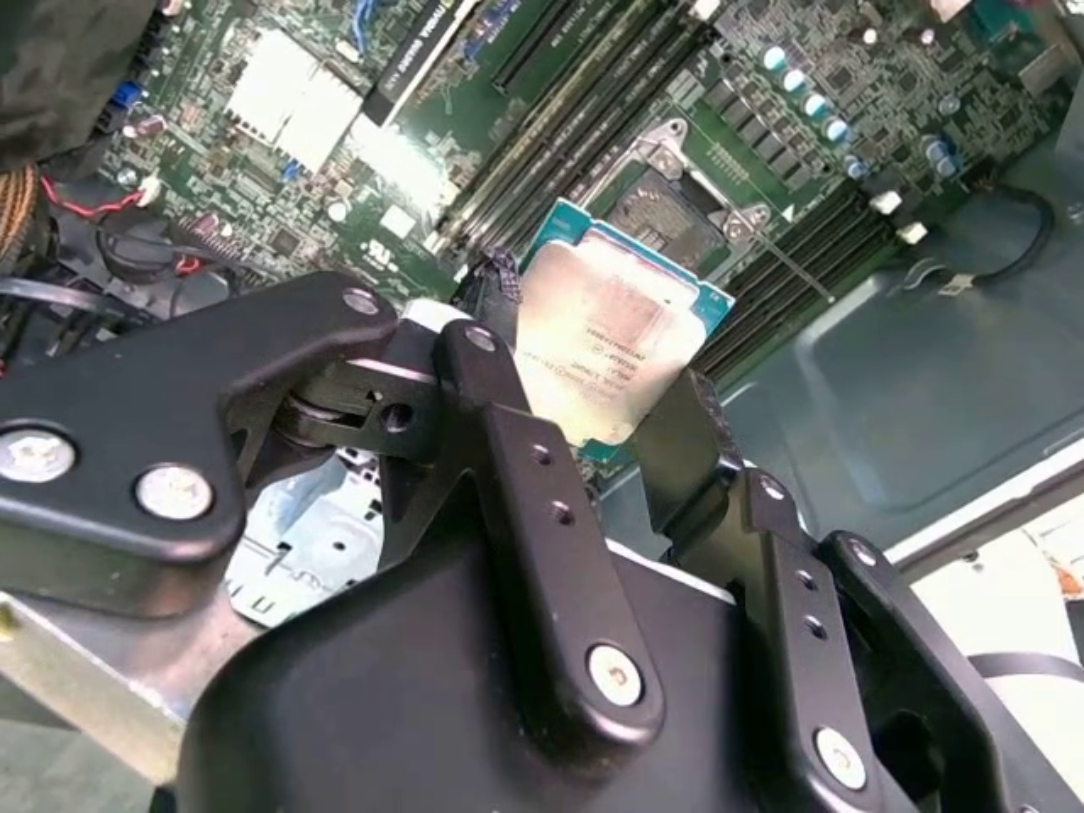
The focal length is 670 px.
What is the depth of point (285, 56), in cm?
27.2
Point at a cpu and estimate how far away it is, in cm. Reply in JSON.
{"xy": [625, 324], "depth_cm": 14.9}
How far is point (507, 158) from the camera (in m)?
0.297
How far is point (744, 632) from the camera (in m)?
0.090
